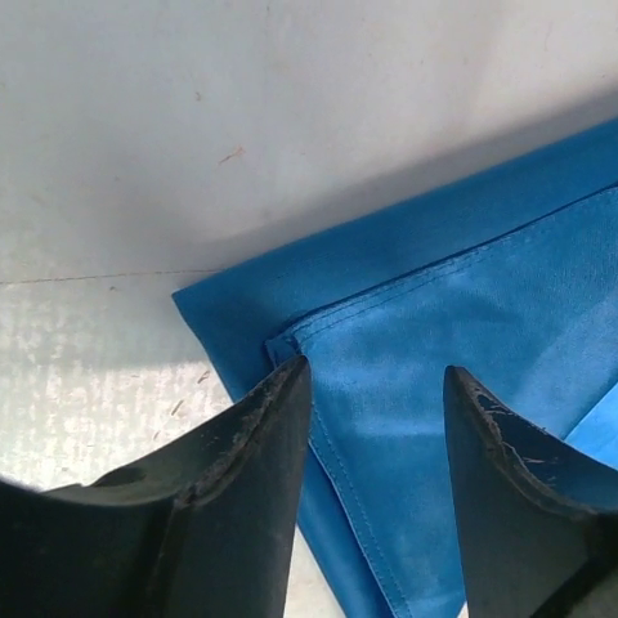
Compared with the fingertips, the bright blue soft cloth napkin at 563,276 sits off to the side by 5.8 cm right.
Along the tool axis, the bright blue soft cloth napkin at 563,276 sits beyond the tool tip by 3.5 cm.
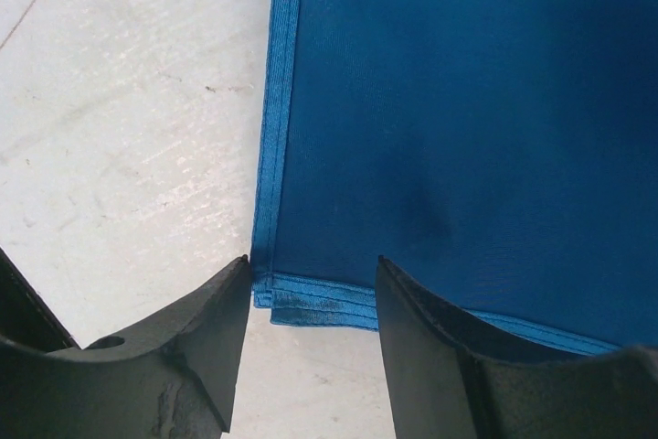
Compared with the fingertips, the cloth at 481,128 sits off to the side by 6.1 cm right.
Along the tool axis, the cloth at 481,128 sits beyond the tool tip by 3.3 cm.
